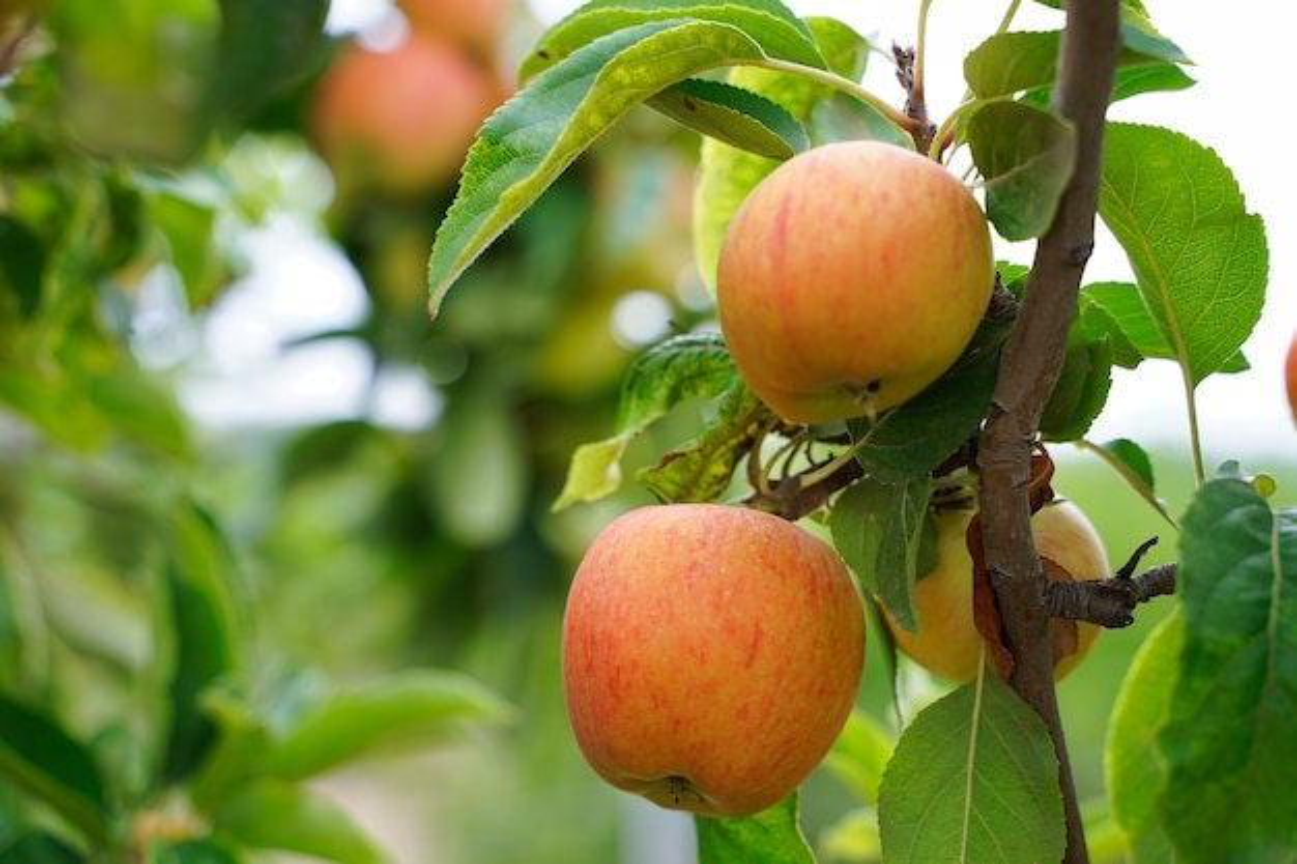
The breadth of the blurred apple in background @ (956,593) is about 2.3 inches.
The estimated width of the apple @ (711,657) is 2.8 inches.
In camera coordinates, the blurred apple in background @ (956,593) has a depth of 24.2 inches.
